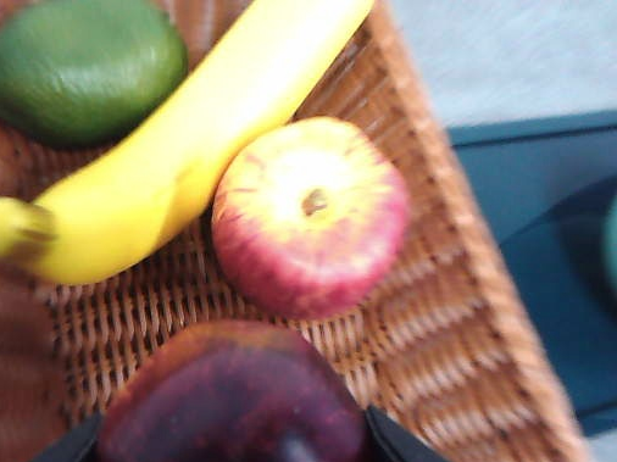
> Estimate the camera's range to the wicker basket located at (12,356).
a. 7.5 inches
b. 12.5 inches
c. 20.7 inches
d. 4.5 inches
a
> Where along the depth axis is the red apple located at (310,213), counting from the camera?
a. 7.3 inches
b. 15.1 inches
a
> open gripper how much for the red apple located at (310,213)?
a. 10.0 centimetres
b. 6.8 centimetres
b
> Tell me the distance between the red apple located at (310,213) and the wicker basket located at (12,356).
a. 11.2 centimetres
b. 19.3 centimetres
a
